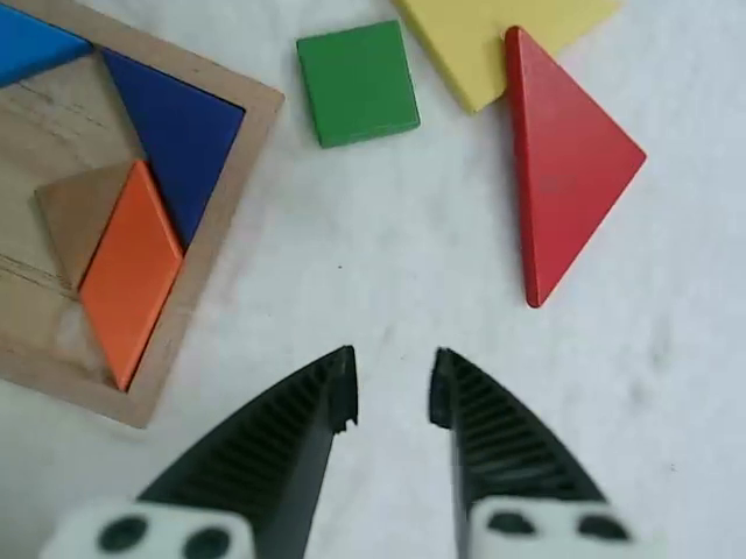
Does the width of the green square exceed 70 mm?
No.
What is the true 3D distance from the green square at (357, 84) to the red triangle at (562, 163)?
76 mm.
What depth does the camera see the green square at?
177 mm.
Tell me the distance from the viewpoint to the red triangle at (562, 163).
184 mm.
